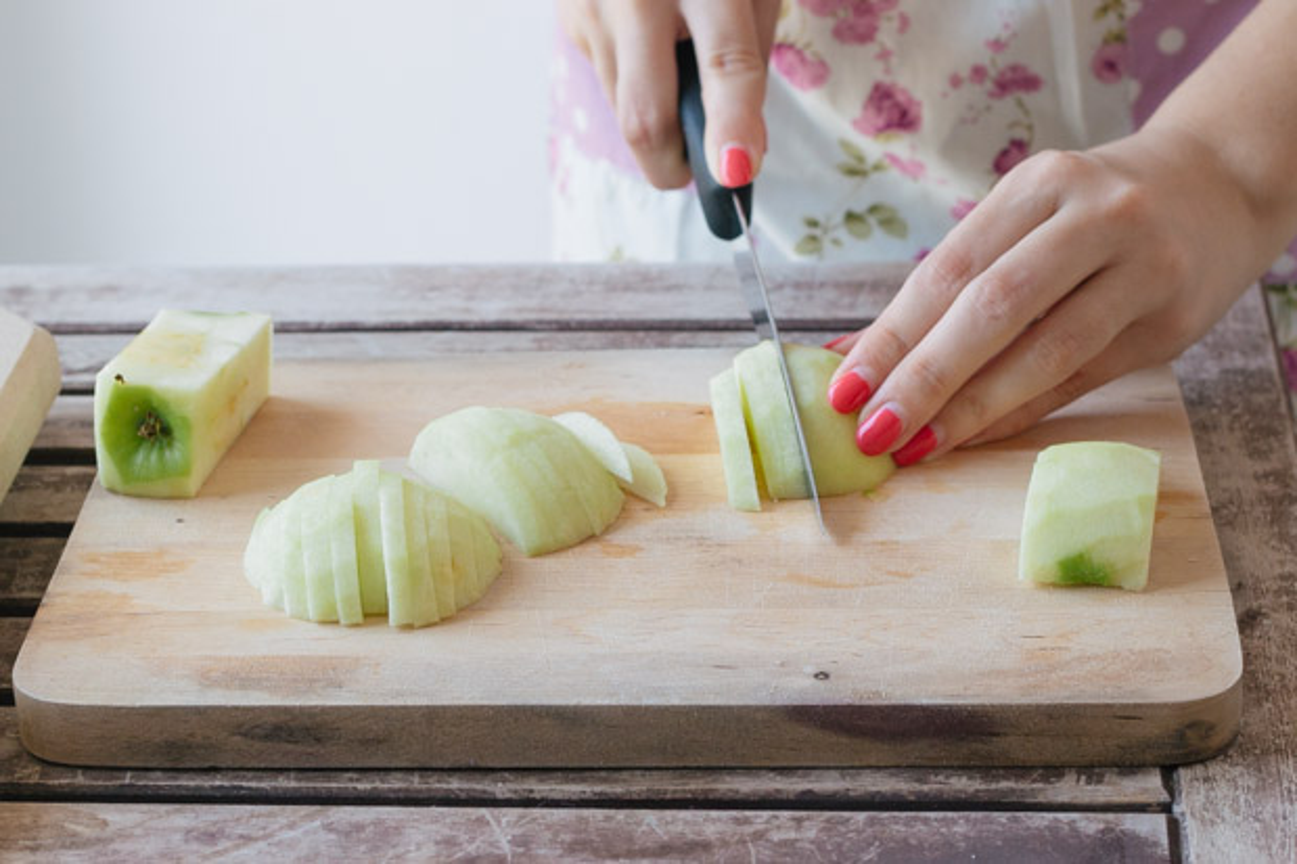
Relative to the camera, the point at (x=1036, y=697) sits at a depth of 626 mm.
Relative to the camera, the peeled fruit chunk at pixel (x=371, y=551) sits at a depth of 660 mm.
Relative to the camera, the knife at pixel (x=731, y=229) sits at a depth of 771 mm.
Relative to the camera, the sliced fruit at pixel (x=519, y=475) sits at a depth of 696 mm.
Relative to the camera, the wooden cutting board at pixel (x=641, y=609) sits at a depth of 662 mm.
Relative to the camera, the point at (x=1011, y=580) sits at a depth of 671 mm.
